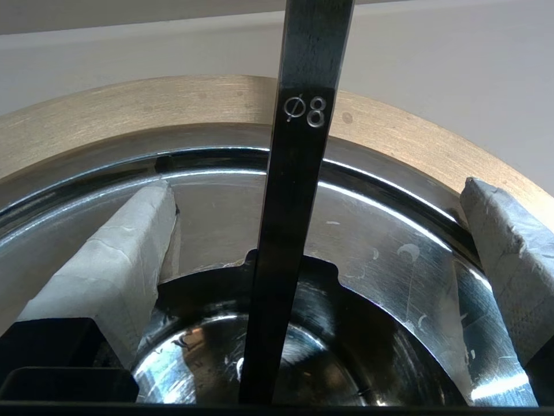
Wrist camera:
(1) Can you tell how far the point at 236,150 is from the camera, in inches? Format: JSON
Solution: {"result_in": 5.4}
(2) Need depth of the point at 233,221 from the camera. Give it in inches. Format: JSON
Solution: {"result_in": 5.0}
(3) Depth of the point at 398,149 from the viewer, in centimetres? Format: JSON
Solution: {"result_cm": 14.3}
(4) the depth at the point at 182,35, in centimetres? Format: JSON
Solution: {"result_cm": 17.6}
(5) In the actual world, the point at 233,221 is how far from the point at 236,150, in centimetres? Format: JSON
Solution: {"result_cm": 2.7}
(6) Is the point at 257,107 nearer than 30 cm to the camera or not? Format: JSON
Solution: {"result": true}
